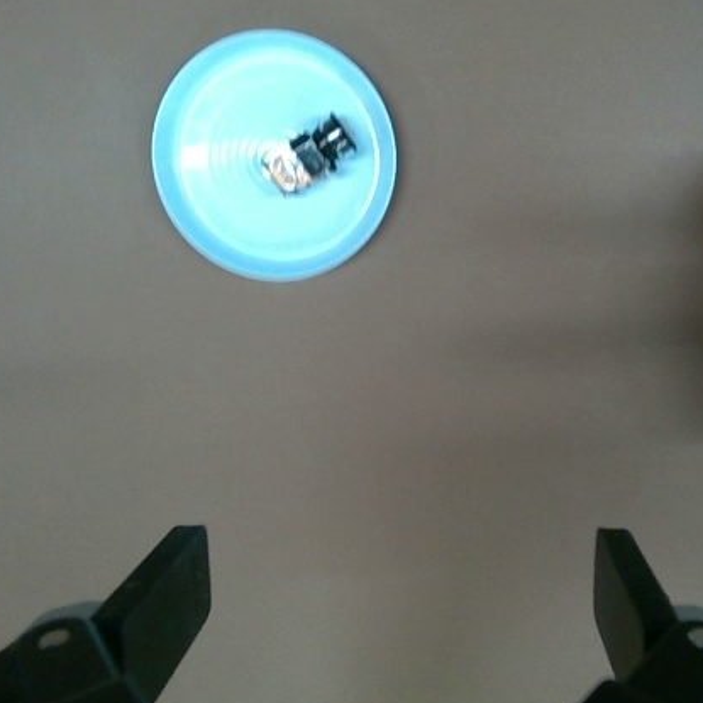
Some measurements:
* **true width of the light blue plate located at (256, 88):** 18 centimetres
